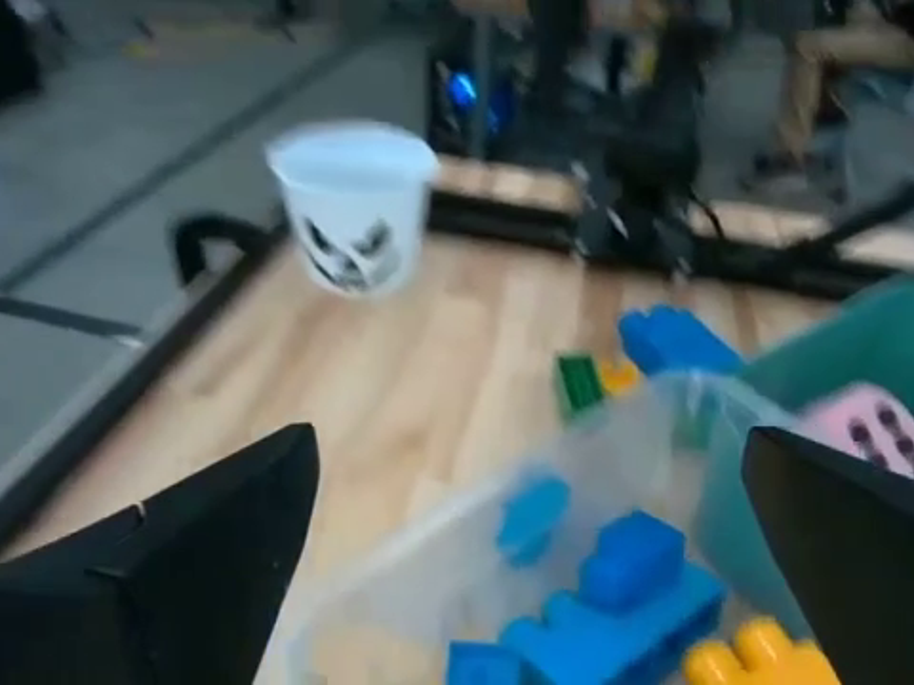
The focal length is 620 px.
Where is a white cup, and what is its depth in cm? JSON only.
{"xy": [355, 168], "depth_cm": 61.0}
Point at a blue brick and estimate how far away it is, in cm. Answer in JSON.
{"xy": [667, 339], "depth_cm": 52.6}
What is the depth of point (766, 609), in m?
0.360
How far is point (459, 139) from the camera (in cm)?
245.3
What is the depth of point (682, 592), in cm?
33.6
